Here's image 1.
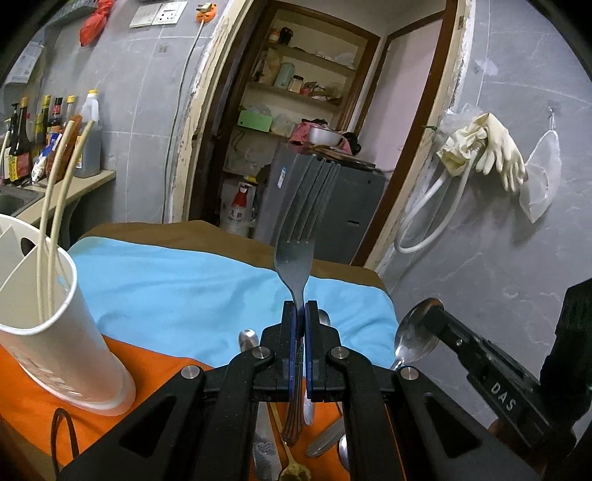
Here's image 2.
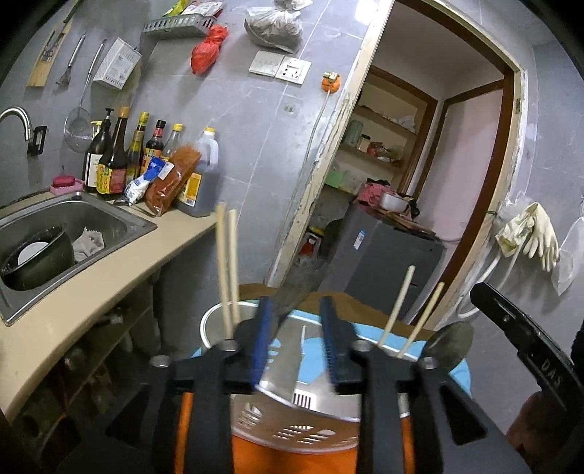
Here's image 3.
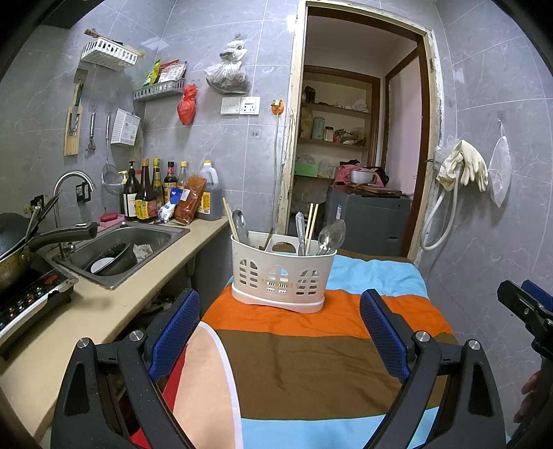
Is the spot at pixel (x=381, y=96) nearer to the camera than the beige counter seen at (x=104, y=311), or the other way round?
The beige counter seen at (x=104, y=311)

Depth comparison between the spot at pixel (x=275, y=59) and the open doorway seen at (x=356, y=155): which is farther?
The open doorway seen at (x=356, y=155)

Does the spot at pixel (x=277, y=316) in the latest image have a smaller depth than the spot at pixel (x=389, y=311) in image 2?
Yes

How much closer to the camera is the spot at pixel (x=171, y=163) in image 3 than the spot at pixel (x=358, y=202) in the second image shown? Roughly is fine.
834 millimetres

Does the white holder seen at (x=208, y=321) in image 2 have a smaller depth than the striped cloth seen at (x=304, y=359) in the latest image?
Yes

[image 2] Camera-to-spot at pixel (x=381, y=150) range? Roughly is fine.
1755 millimetres

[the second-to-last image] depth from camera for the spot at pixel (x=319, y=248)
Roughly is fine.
1701 millimetres

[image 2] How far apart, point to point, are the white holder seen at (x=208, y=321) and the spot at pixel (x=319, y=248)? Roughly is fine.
1592 millimetres

